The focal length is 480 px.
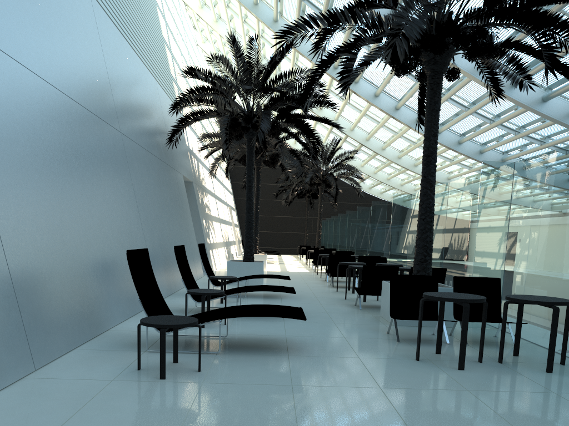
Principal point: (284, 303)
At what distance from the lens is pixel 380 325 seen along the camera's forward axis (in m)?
7.84

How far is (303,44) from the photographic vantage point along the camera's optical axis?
1866cm

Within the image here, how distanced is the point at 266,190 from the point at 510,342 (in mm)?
32588

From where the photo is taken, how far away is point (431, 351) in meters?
6.06

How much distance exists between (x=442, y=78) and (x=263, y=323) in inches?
193

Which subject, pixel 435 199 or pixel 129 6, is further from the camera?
pixel 129 6

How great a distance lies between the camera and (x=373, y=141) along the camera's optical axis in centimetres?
2511

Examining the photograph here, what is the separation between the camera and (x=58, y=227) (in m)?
5.69

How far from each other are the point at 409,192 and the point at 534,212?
2568 cm

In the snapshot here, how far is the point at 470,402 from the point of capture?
13.7 ft

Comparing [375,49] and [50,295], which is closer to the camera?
[50,295]

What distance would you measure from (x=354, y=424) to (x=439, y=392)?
48.7 inches

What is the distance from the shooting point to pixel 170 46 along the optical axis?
59.6ft

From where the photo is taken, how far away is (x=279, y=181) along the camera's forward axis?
2735cm

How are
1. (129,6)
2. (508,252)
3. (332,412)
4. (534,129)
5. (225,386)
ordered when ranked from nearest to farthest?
(332,412) → (225,386) → (508,252) → (129,6) → (534,129)

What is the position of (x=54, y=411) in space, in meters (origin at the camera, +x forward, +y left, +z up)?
(3.62, 1.72, -0.81)

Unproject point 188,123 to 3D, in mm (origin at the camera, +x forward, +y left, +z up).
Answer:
(12880, 2548, 4768)

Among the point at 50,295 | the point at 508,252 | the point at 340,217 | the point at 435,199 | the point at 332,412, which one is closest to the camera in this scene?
the point at 332,412

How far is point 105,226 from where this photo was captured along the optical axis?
732cm

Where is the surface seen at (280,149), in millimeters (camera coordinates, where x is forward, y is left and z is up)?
(17603, 131, 5588)

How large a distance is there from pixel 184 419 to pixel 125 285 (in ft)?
15.4

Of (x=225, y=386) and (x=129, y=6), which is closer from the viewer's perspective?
(x=225, y=386)

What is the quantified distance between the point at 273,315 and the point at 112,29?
316 inches
